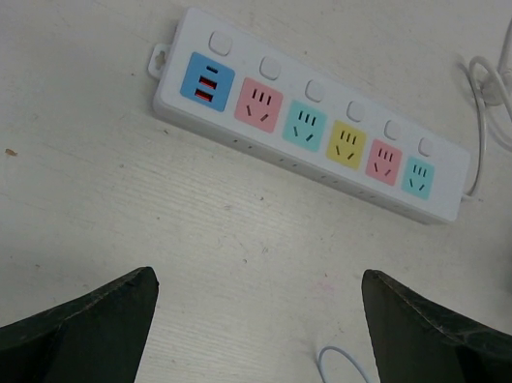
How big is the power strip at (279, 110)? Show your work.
True size ≈ 31.1 cm
Opposite edges: (155, 51), (461, 198)
Size in pixels = sqrt((461 - 155)^2 + (198 - 51)^2) = 339 px
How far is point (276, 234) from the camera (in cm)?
33.7
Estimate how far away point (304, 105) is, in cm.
30.8
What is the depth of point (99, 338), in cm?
10.3
